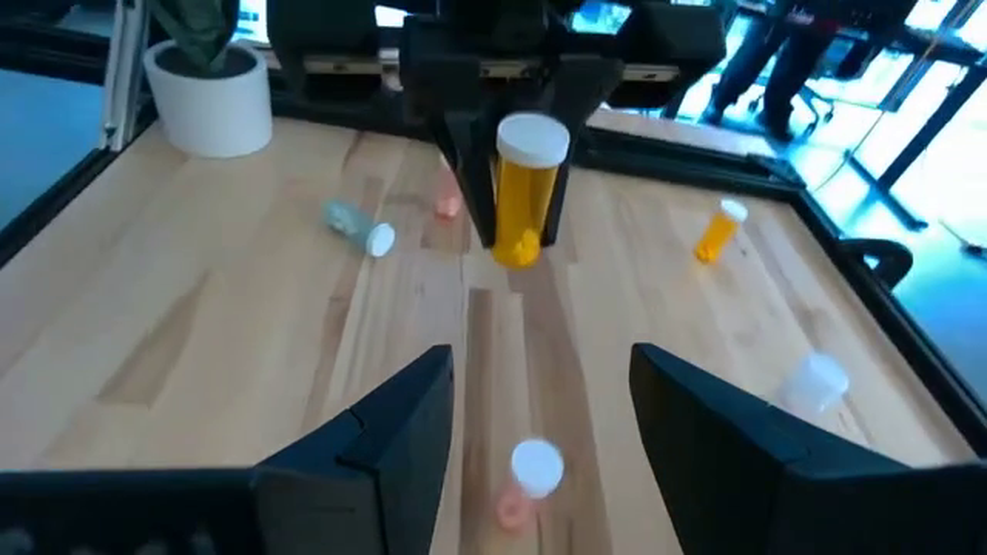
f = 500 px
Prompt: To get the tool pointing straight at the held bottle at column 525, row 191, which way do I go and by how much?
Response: Left by 0.1 inches; up by 0.8 inches

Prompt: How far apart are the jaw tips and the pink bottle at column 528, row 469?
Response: 5.9 inches

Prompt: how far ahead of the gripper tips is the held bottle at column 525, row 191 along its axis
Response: 3.6 inches

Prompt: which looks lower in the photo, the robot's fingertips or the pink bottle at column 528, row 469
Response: The pink bottle at column 528, row 469

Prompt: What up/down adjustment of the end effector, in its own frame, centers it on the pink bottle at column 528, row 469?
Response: Down by 4.5 inches

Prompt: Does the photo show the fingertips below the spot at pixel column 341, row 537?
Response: No

